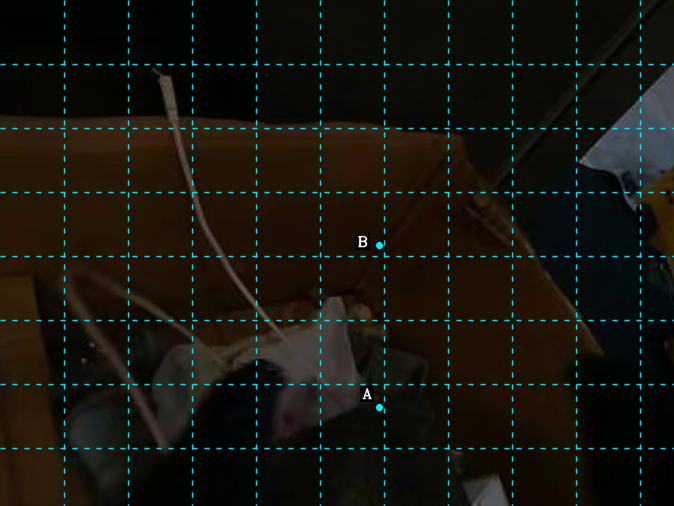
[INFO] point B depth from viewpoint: 53.6 centimeters.
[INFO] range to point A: 29.6 centimeters.
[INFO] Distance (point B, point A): 25.2 centimeters.
